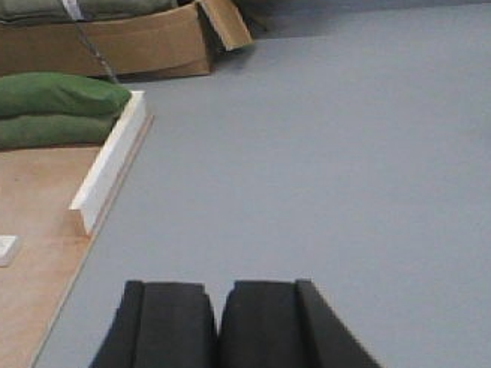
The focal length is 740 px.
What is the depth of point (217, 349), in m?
0.113
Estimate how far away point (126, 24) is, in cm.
244.7
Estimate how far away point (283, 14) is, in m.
2.982
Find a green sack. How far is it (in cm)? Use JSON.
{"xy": [44, 92], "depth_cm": 211.6}
